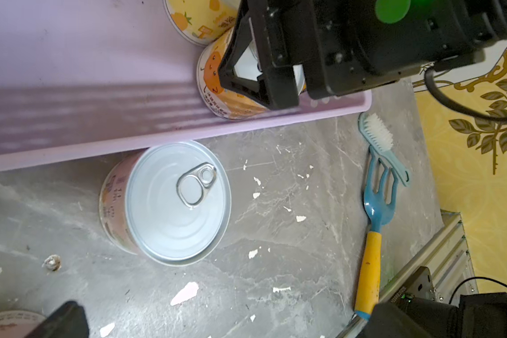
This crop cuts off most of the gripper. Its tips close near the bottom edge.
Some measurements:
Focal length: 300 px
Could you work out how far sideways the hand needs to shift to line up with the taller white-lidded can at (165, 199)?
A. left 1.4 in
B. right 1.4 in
A.
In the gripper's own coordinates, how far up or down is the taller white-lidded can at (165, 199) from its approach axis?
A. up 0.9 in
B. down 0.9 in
B.
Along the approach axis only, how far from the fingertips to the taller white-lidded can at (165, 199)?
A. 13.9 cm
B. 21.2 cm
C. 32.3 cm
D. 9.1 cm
D.
